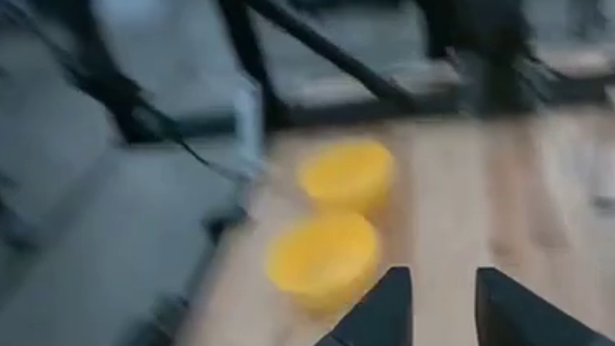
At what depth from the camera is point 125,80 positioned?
86.8cm

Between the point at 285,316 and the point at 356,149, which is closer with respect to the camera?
the point at 285,316

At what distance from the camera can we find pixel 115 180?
2584 mm

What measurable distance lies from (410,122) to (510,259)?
0.322 metres

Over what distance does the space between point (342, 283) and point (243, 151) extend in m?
0.341

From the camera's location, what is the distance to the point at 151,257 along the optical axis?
6.757 ft

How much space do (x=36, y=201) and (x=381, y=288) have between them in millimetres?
2798

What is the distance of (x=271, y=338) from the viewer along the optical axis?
52.8 cm

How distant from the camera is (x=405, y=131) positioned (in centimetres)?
77.7

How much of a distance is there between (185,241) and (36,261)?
628 millimetres

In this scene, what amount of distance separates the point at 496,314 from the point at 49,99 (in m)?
3.885

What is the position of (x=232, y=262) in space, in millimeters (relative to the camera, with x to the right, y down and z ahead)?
(-86, 106, 637)

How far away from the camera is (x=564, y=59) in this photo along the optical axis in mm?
780

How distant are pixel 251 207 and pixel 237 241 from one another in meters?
0.066

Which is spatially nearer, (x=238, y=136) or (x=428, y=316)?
(x=428, y=316)

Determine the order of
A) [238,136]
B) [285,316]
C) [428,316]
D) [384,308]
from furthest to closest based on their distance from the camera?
[238,136] → [285,316] → [428,316] → [384,308]

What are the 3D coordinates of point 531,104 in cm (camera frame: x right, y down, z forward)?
(32.9, -10.2, 73.5)

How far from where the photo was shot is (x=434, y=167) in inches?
27.11

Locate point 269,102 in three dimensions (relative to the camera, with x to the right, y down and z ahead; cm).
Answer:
(-5.5, -10.9, 84.3)

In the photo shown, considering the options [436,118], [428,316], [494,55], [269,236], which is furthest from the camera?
[436,118]

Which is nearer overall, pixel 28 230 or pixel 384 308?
pixel 384 308

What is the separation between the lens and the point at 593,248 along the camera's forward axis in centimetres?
50.7

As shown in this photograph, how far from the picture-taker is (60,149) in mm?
2977
